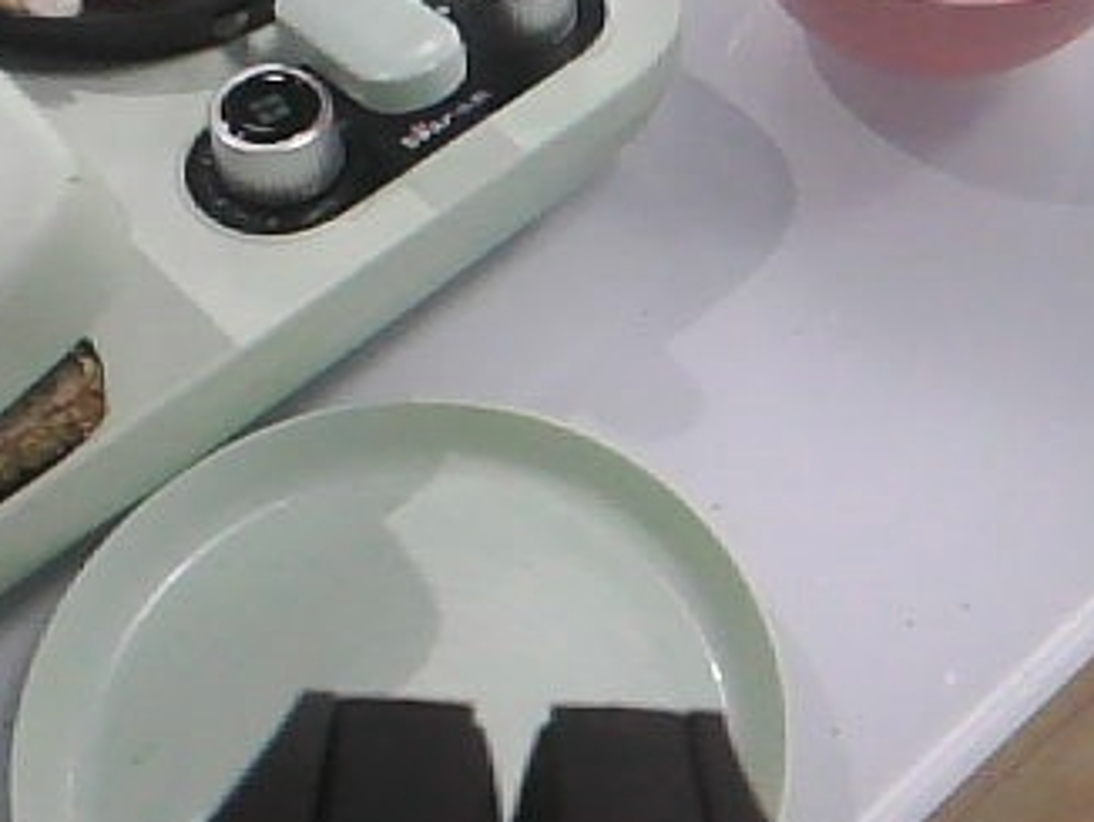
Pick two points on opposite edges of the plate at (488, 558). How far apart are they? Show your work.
True span ≈ 17.8 cm
Edges: (20, 712), (739, 577)
Span in pixels = √((739 - 20)² + (712 - 577)²) = 732 px
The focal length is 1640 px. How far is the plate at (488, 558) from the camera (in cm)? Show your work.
Distance from the camera = focal length · true span / span in pixels = 1640 · 17.8 / 732 = 39.9 cm
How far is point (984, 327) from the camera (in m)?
0.475
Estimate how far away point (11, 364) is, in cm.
35.3
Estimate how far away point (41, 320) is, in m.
0.352
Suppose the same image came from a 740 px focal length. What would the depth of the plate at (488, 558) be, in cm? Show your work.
Distance from the camera = focal length · true span / span in pixels = 740 · 17.8 / 732 = 18.0 cm
